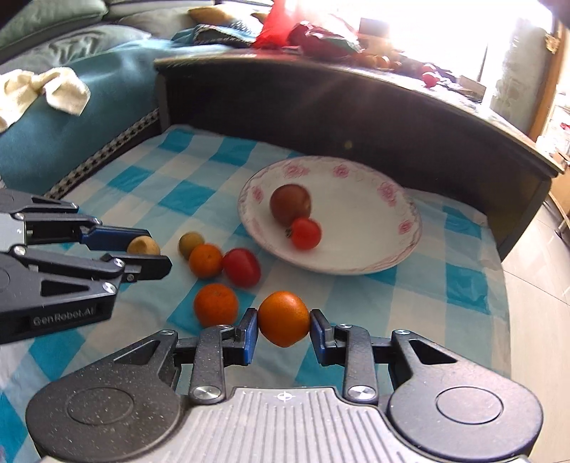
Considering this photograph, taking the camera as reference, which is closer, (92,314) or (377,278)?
(92,314)

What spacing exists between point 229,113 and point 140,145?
0.552 ft

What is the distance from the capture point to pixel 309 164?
1.014 feet

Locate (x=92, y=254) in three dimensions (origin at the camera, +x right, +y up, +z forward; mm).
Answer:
(-207, -3, 230)

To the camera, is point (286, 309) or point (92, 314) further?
point (286, 309)

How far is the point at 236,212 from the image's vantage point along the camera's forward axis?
285 millimetres

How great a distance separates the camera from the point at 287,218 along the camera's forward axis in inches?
9.68

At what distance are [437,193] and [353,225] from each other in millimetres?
157

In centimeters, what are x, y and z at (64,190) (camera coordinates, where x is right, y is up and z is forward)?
(-32.8, 9.2, 28.5)

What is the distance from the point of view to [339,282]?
0.23 m

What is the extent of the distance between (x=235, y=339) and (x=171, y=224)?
0.21m

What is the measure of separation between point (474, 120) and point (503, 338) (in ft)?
0.78

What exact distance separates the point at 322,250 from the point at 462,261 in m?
0.16

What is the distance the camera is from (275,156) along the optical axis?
34.9cm

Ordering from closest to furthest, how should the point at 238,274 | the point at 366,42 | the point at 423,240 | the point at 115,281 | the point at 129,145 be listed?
the point at 115,281, the point at 238,274, the point at 423,240, the point at 129,145, the point at 366,42

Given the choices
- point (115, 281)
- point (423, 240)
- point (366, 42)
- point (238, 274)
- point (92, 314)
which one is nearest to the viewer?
point (92, 314)

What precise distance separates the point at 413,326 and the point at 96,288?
221mm

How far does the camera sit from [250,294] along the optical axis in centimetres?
21.6

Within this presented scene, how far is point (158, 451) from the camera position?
0.04m

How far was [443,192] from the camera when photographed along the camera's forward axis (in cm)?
31.0

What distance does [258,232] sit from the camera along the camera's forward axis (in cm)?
23.0

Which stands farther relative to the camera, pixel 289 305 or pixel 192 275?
pixel 192 275

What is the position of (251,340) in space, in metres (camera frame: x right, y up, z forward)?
(-0.014, -0.037, 0.106)
